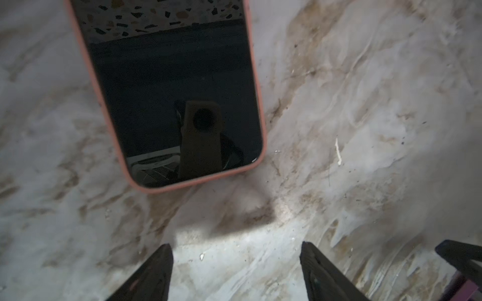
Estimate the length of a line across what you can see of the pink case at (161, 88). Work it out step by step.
Actual size ~ 7.2 cm
Edge pixels: (99, 97), (256, 76)
Apparent size = sqrt((256 - 99)**2 + (97 - 76)**2) = 158 px
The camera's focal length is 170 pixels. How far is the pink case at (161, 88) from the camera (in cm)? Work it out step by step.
Depth = focal length * actual size / apparent size = 170 * 7.2 / 158 = 7.7 cm
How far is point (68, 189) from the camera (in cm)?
8.7
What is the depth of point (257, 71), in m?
0.095
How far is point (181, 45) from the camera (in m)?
0.076
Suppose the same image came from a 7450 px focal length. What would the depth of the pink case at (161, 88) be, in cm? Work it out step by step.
Depth = focal length * actual size / apparent size = 7450 * 7.2 / 158 = 339.5 cm
